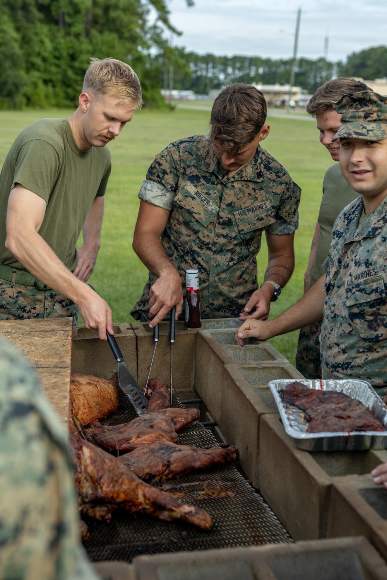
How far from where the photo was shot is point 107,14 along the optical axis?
157 ft

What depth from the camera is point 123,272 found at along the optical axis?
30.3ft

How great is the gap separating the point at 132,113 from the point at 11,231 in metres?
1.18

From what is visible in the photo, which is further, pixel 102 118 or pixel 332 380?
pixel 102 118

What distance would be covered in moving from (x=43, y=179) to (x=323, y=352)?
189 centimetres

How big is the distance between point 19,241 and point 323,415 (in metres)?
1.91

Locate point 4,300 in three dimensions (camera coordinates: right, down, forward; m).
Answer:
(-1.26, 0.07, 3.85)

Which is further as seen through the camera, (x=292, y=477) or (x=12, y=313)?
(x=12, y=313)

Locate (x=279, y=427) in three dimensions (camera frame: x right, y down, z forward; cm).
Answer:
(36, 57, 240)

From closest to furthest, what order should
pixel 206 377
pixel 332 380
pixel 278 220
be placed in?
pixel 332 380 → pixel 206 377 → pixel 278 220

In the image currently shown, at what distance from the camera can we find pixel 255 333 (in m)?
3.46

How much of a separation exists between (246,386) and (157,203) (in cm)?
174

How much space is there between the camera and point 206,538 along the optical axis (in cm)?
222

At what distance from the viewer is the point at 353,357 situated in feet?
9.42

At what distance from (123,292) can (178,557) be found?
22.0 feet

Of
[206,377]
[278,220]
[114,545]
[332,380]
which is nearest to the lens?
[114,545]

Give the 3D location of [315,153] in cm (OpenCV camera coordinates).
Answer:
(520, -579, 2448)

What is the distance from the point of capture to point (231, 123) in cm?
351

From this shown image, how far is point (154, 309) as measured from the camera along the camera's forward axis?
11.7 ft

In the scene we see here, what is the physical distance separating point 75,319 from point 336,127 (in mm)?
2264

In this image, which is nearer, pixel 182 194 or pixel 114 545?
pixel 114 545

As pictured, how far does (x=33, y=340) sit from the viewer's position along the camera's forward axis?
3182mm

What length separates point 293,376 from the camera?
2992 mm
